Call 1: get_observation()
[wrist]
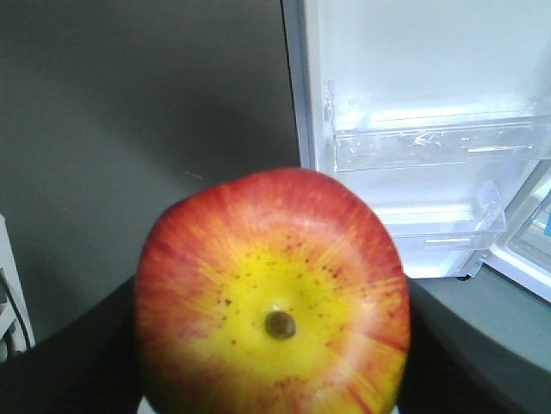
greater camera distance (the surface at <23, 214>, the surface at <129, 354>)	The surface at <23, 214>.
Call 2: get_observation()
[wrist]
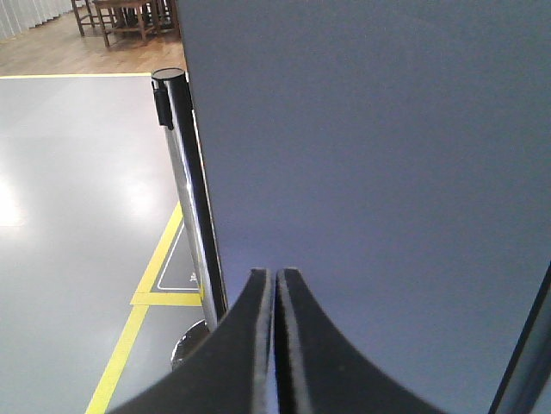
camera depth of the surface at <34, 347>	148.8 cm.
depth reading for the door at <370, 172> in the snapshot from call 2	41.0 cm.
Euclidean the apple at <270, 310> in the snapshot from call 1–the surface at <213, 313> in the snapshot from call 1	1.3 cm.
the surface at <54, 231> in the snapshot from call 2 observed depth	191.6 cm.
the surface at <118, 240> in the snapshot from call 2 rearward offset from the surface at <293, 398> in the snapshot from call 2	176.4 cm.
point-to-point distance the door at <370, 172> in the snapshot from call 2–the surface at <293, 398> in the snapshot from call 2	35.7 cm.
